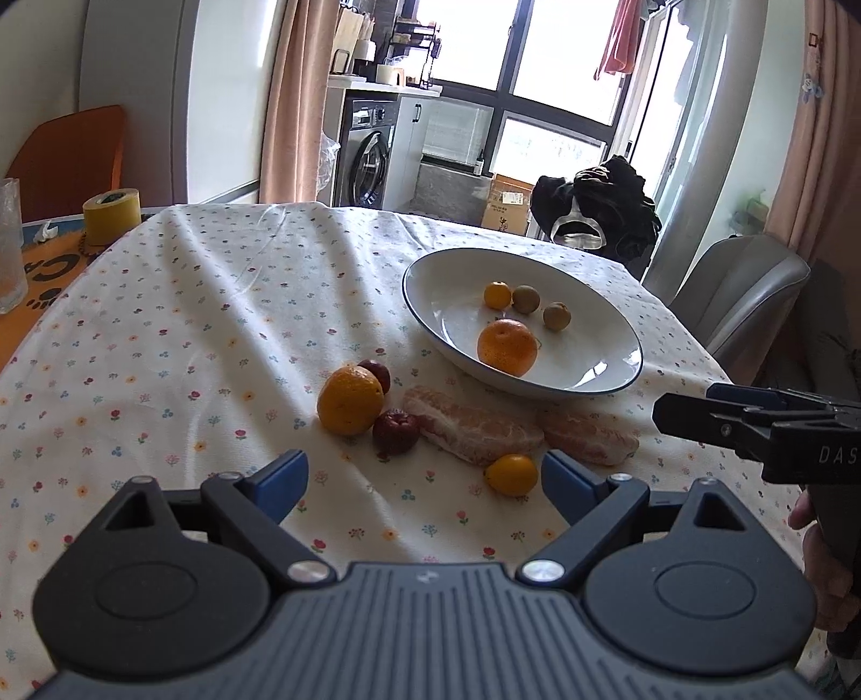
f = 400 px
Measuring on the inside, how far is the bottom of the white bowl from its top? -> 3.3 centimetres
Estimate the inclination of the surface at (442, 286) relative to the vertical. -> 52°
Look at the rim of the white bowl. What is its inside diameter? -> 19.4 centimetres
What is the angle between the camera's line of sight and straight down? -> 54°
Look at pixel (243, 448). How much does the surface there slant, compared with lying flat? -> 0°
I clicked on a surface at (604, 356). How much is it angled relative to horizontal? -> 43°
